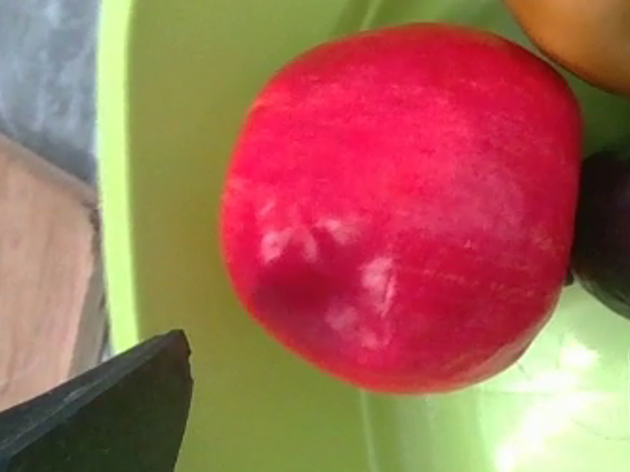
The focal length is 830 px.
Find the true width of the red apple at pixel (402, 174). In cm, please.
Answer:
6.6 cm
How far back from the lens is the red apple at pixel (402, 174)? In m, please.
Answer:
0.144 m
